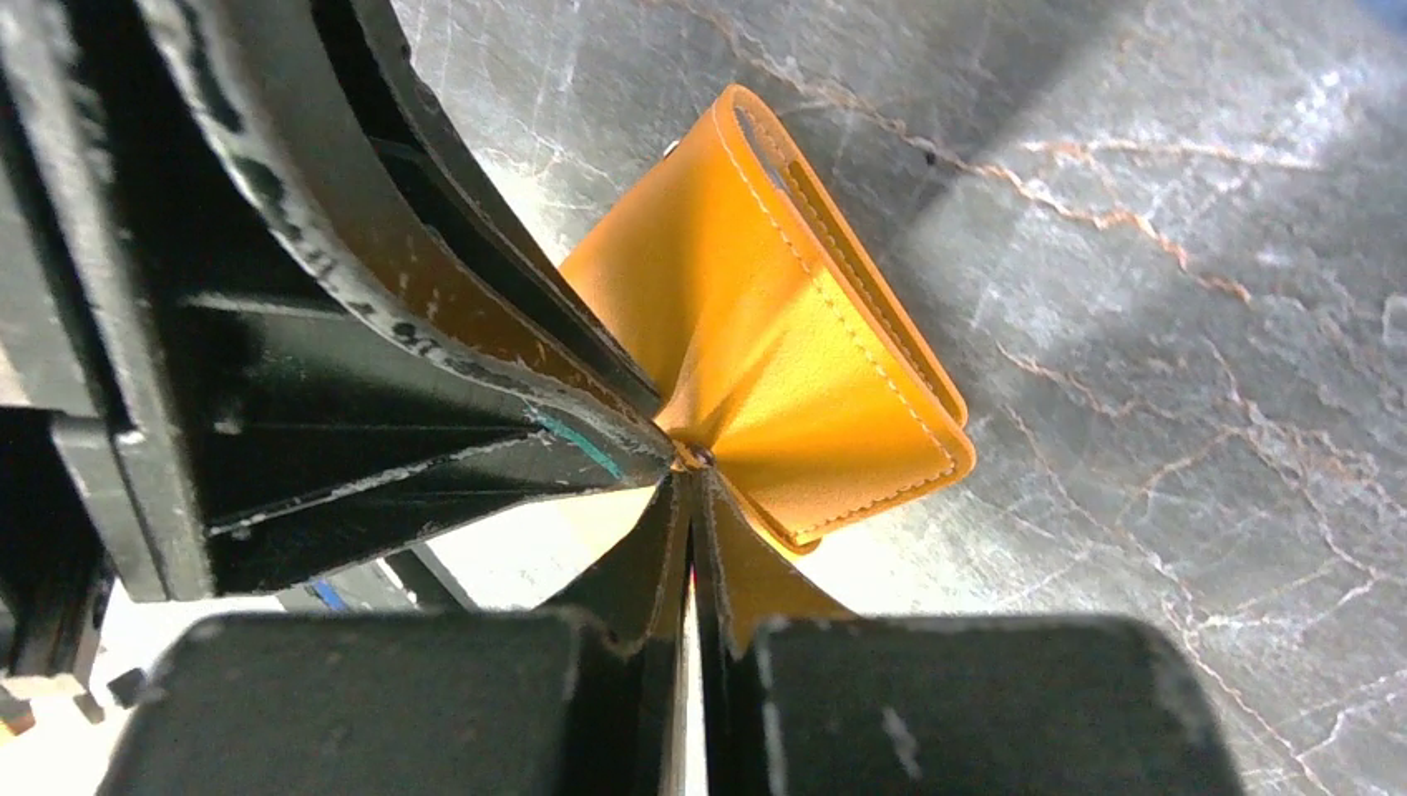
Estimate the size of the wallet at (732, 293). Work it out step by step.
True size ≈ 7.5 cm
Edge pixels: (651, 170), (876, 512)
Apparent size = √((876 - 651)² + (512 - 170)²) = 409 px
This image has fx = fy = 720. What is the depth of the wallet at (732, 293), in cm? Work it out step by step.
Depth = focal length × true size / apparent size = 720 × 7.5 / 409 = 13.2 cm
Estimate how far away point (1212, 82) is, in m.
0.10
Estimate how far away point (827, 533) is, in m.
0.14
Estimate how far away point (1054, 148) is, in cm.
10.8
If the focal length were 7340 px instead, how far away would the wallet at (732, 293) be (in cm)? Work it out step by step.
Depth = focal length × true size / apparent size = 7340 × 7.5 / 409 = 134.6 cm
